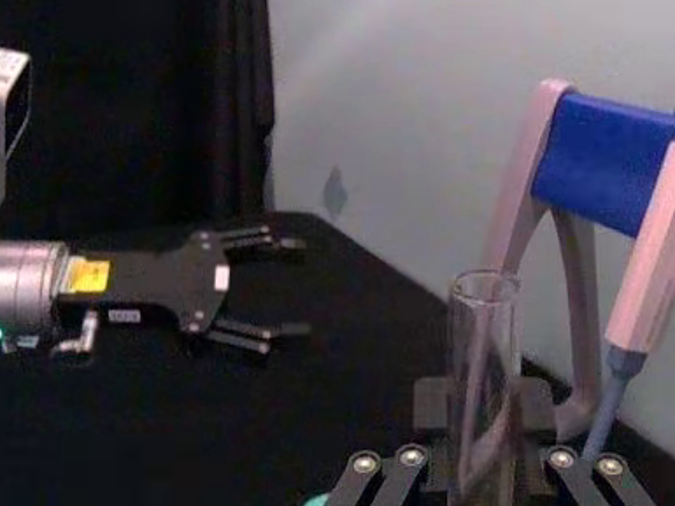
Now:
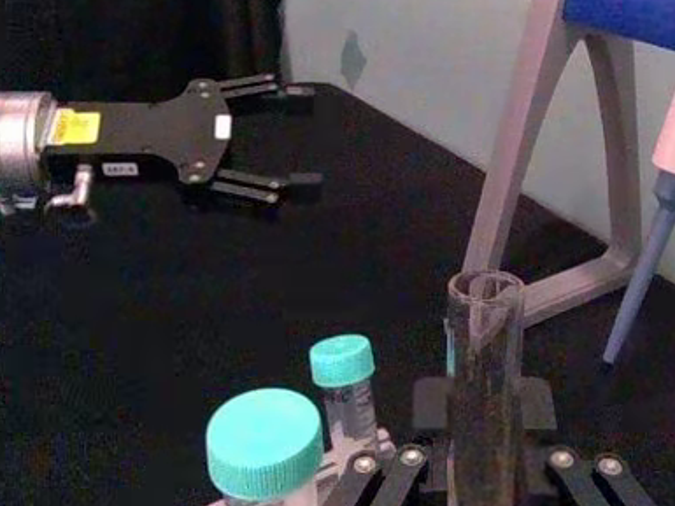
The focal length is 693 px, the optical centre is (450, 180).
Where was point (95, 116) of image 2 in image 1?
[105, 265]
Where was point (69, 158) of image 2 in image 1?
[78, 305]
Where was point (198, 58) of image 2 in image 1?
[186, 187]
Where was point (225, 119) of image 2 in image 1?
[224, 271]
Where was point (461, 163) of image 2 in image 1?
[439, 304]
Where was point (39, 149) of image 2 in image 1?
[52, 297]
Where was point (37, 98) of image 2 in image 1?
[55, 249]
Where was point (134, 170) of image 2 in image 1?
[136, 317]
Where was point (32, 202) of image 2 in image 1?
[34, 341]
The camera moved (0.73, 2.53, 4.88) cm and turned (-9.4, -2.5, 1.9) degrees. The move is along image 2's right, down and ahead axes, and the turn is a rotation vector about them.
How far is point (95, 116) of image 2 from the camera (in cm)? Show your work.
Same point in image 1: (105, 265)
Lens distortion: small
Corrected for the turn = (105, 265) rotated by (9.4, 2.5, -1.9) degrees = (146, 161)
Disparity in x = 146 - 95 = 51 px
Pixels from centre = 146 - 450 = -304 px
Depth = (focal length * move right - pixels from centre * move ahead) / disparity = (693 * 0.73 - (-304) * 4.88) / 51 = (505.89 - (-1483.52)) / 51 = 1989.41 / 51 = 39.0 cm
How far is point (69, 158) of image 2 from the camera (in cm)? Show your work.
Same point in image 1: (78, 305)
Lens distortion: small
Corrected for the turn = (78, 305) rotated by (9.4, 2.5, -1.9) degrees = (124, 200)
Disparity in x = 124 - 69 = 55 px
Pixels from centre = 124 - 450 = -326 px
Depth = (focal length * move right - pixels from centre * move ahead) / disparity = (693 * 0.73 - (-326) * 4.88) / 55 = (505.89 - (-1590.88)) / 55 = 2096.77 / 55 = 38.1 cm
